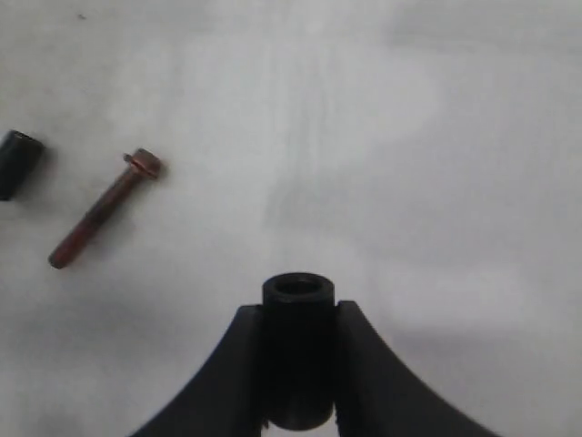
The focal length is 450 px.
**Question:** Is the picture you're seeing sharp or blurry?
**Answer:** It is somewhat blurry, with soft edges and little fine detail.

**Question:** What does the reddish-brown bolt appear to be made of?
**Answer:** It appears to be made of metal, with a coppery or rusty look.

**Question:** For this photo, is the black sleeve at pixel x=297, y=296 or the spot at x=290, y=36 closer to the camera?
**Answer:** Going with the black sleeve at pixel x=297, y=296.

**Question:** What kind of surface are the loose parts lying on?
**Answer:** A plain, pale grey surface

